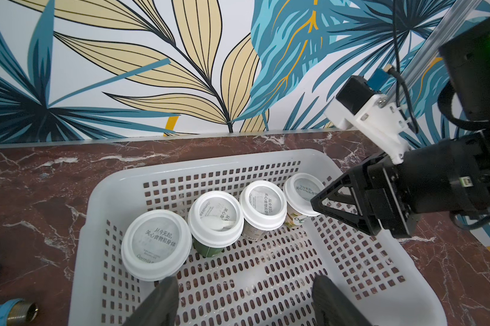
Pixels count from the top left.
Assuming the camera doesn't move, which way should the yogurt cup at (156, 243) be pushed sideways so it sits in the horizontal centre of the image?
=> right
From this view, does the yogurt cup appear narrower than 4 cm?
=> no
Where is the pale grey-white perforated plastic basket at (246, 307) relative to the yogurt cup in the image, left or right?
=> right
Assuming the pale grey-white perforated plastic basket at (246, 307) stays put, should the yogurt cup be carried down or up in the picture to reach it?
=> down
